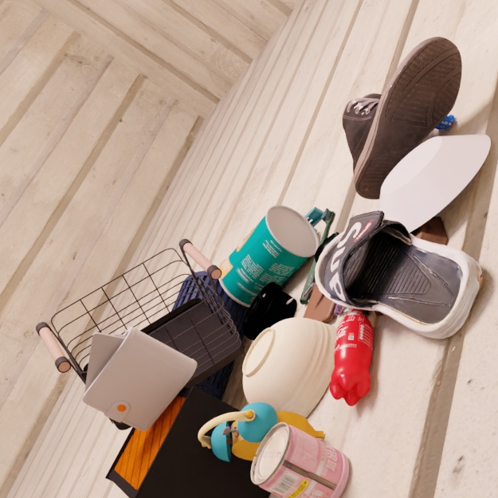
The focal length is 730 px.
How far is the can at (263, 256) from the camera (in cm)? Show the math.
Opposite edges: (227, 294), (306, 218)
Actual span across the view ~ 17.5 cm
Span in the image = sqrt((306 - 227)**2 + (294 - 218)**2) = 110 px
Distance from the camera = focal length * actual span / span in the image = 730 * 17.5 / 110 = 116.1 cm
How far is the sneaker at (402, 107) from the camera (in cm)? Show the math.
Opposite edges: (459, 53), (354, 181)
Actual span across the view ~ 21.7 cm
Span in the image = sqrt((459 - 354)**2 + (181 - 53)**2) = 166 px
Distance from the camera = focal length * actual span / span in the image = 730 * 21.7 / 166 = 95.4 cm
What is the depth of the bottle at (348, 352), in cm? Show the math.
Opposite edges: (359, 310), (347, 404)
Actual span across the view ~ 10.4 cm
Span in the image = sqrt((359 - 347)**2 + (404 - 310)**2) = 95 px
Distance from the camera = focal length * actual span / span in the image = 730 * 10.4 / 95 = 79.9 cm
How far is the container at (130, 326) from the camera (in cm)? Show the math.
Opposite edges: (55, 368), (219, 272)
Actual span across the view ~ 26.5 cm
Span in the image = sqrt((219 - 55)**2 + (368 - 272)**2) = 190 px
Distance from the camera = focal length * actual span / span in the image = 730 * 26.5 / 190 = 101.8 cm
